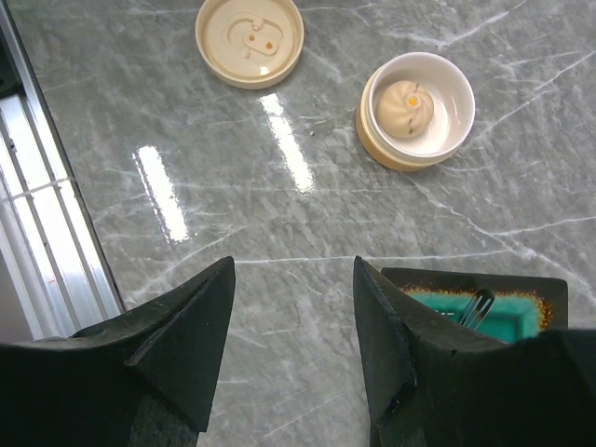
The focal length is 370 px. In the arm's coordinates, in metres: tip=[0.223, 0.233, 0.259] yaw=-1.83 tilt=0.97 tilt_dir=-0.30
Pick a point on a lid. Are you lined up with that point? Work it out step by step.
Lid: at (249, 39)
Spot straight below the gripper: (286, 261)
Offset right in the picture ≈ -0.044 m
Offset up in the picture ≈ 0.246 m
Picture right, in the arm's axes = (cos(yaw), sin(yaw)) = (cos(-1.83), sin(-1.83)) = (-0.256, -0.967)
Picture up, in the arm's axes = (-sin(yaw), cos(yaw)) = (0.967, -0.256)
Move = offset right · picture right + offset up · picture up = -0.044 · (-0.256, -0.967) + 0.246 · (0.967, -0.256) = (0.249, -0.020) m
Goal = tip + move = (0.223, 0.233) + (0.249, -0.020) = (0.472, 0.213) m
Length of the move = √(0.249² + (-0.020)²) = 0.250 m
Lined up (within 0.02 m)? 0.250 ≥ 0.02, so no
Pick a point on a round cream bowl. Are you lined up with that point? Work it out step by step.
Round cream bowl: at (438, 74)
Spot straight below the gripper: (286, 261)
Offset right in the picture ≈ 0.155 m
Offset up in the picture ≈ 0.194 m
Picture right, in the arm's axes = (cos(yaw), sin(yaw)) = (cos(-1.83), sin(-1.83)) = (-0.256, -0.967)
Picture up, in the arm's axes = (-sin(yaw), cos(yaw)) = (0.967, -0.256)
Move = offset right · picture right + offset up · picture up = 0.155 · (-0.256, -0.967) + 0.194 · (0.967, -0.256) = (0.148, -0.200) m
Goal = tip + move = (0.223, 0.233) + (0.148, -0.200) = (0.371, 0.033) m
Length of the move = √(0.148² + (-0.200)²) = 0.249 m
Lined up (within 0.02 m)? 0.249 ≥ 0.02, so no
